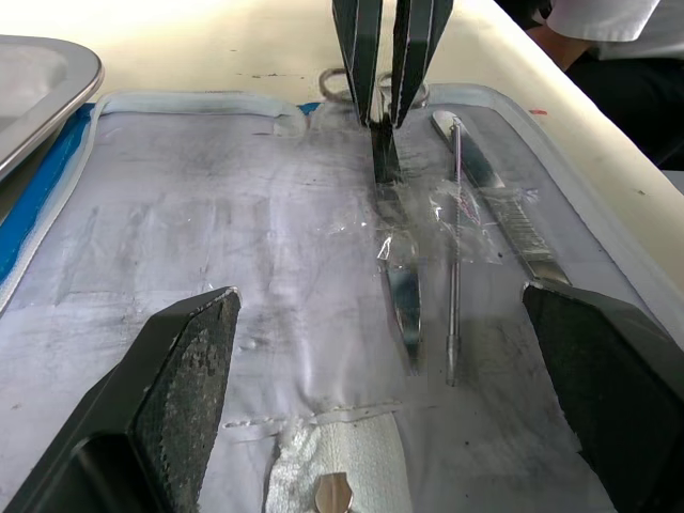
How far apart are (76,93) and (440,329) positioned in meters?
0.136

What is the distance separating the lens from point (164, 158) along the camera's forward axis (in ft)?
0.512

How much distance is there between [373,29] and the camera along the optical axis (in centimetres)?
12.2

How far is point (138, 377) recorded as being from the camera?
0.060 metres

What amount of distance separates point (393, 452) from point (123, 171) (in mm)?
129

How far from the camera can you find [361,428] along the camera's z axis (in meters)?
0.093

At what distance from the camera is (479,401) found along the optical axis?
0.098 metres

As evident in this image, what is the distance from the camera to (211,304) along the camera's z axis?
0.082 meters

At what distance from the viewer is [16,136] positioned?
4.51 inches

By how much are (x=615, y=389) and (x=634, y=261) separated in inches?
2.74

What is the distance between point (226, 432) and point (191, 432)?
0.024 meters

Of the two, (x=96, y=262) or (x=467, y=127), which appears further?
(x=467, y=127)

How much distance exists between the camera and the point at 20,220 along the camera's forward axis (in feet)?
0.406

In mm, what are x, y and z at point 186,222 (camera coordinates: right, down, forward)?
(-51, -11, 136)

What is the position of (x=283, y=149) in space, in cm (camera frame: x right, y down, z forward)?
(-2.3, -4.2, 16.4)

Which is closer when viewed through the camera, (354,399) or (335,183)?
(354,399)

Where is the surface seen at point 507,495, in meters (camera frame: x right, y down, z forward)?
(0.034, 0.049, 0.085)

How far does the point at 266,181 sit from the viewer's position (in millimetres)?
152

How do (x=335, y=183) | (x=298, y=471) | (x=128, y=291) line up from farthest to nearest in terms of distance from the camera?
1. (x=335, y=183)
2. (x=128, y=291)
3. (x=298, y=471)

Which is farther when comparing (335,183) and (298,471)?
(335,183)

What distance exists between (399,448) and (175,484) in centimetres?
4.7

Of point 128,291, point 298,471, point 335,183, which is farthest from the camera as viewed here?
point 335,183

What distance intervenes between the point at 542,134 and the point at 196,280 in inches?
5.52
